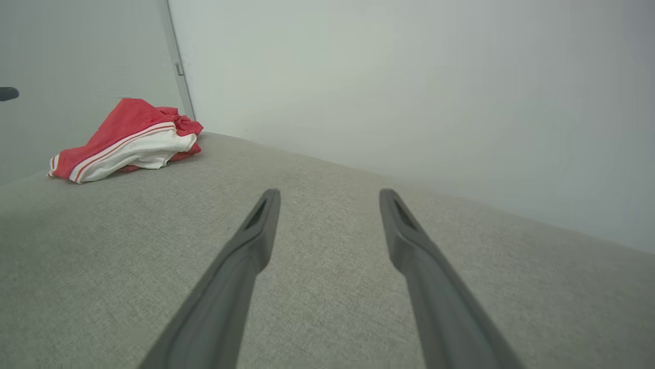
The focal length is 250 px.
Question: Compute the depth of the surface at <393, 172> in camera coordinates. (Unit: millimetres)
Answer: 571

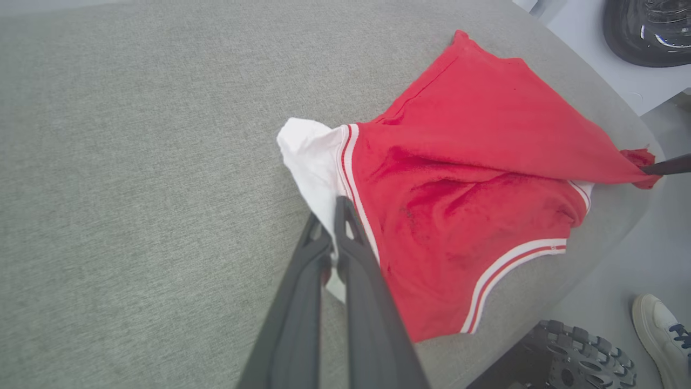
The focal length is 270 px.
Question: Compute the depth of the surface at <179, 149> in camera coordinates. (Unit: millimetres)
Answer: 202

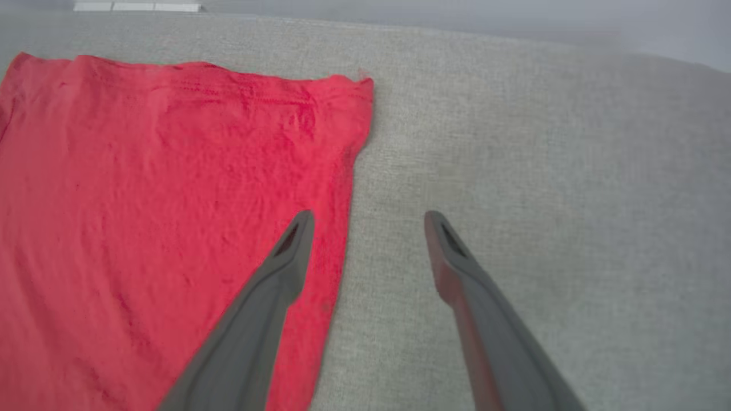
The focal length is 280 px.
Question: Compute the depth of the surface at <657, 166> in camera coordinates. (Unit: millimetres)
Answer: 190

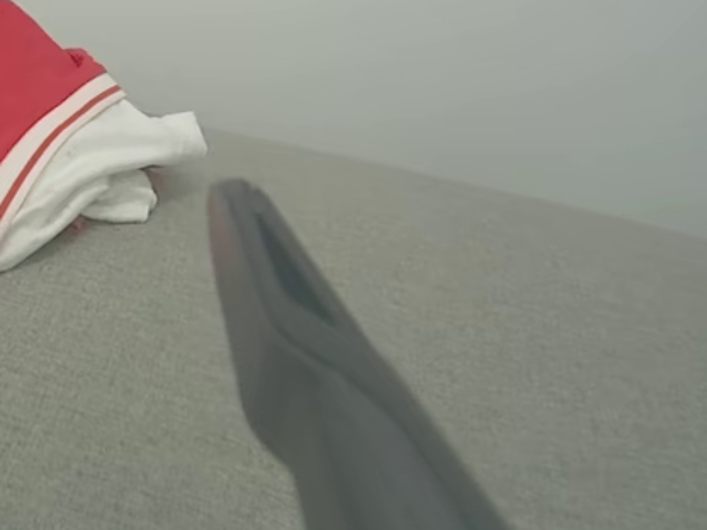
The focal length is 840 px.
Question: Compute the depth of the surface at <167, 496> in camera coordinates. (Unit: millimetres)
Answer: 278

